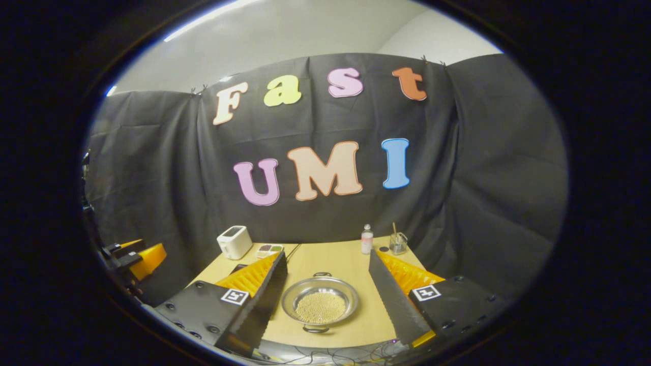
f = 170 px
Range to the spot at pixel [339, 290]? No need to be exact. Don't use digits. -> Five hundred twenty millimetres.
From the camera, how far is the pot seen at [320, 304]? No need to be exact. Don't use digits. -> Four hundred seventy-six millimetres.
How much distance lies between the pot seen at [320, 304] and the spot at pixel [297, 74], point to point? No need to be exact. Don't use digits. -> One thousand two hundred fifty-two millimetres.
